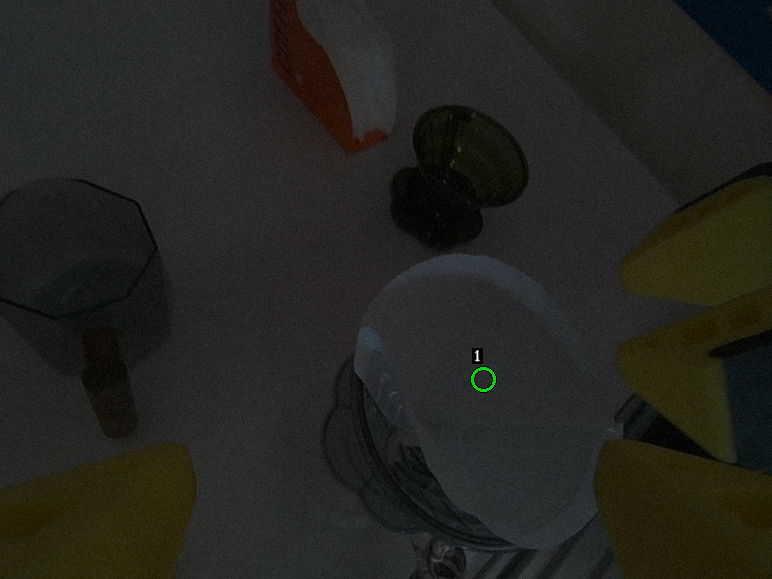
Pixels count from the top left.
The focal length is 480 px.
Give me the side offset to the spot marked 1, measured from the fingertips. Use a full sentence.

The left-right offset of the spot marked 1 with respect to the end effector is 4.0 cm right.

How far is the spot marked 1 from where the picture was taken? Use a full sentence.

The spot marked 1 appears at a camera distance of 20.6 cm.

